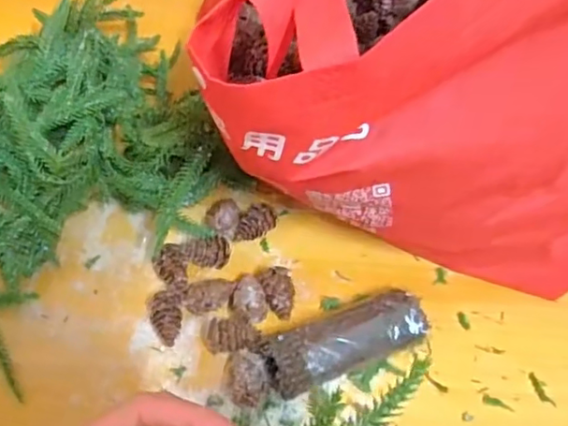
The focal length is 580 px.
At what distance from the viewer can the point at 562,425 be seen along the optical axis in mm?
404

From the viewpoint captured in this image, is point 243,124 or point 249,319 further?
point 249,319

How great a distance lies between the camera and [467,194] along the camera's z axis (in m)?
0.376

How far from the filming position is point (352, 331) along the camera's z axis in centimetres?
38.8

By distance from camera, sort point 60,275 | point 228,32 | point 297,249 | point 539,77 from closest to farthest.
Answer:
1. point 228,32
2. point 539,77
3. point 60,275
4. point 297,249

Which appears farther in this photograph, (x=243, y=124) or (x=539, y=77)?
(x=539, y=77)

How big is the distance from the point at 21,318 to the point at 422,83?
294 millimetres

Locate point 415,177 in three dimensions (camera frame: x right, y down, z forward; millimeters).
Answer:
(73, -21, 362)

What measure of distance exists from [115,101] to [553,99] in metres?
0.276

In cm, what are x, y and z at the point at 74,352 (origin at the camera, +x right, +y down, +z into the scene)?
(-14.4, 9.6, 37.6)

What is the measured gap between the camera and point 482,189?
378 millimetres

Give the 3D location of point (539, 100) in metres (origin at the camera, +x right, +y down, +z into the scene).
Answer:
(0.139, -0.064, 0.364)

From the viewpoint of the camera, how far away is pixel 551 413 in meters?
0.408

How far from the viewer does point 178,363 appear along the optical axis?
379mm

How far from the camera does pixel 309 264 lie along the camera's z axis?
0.437 meters

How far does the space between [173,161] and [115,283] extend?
9.9 centimetres

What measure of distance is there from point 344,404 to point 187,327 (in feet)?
0.366

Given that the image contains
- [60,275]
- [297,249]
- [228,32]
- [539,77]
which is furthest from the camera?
[297,249]

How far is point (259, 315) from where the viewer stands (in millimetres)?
396

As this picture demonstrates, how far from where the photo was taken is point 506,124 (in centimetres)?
36.3

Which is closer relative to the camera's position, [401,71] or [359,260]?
[401,71]

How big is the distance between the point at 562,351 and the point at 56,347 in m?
0.340

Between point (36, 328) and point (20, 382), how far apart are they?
0.037 metres
